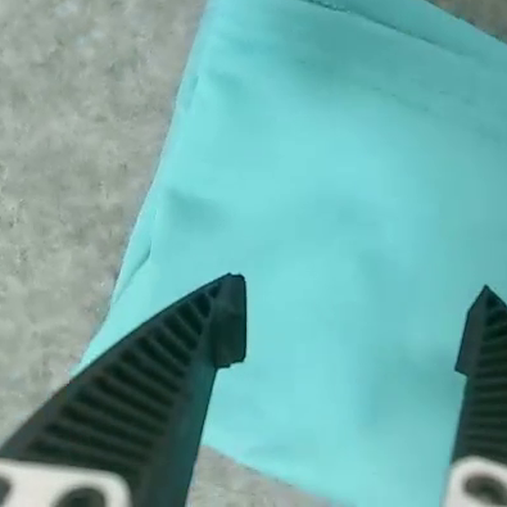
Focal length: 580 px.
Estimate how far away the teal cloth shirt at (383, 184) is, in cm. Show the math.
Physical size ≈ 17.5 cm
Opposite edges: (238, 460), (468, 23)
Size in the image = √((468 - 238)² + (460 - 23)²) = 494 px
Distance from the camera = focal length × physical size / size in the image = 580 × 17.5 / 494 = 20.5 cm
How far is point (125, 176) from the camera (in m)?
0.217
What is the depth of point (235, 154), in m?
0.200
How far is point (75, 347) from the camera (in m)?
0.230
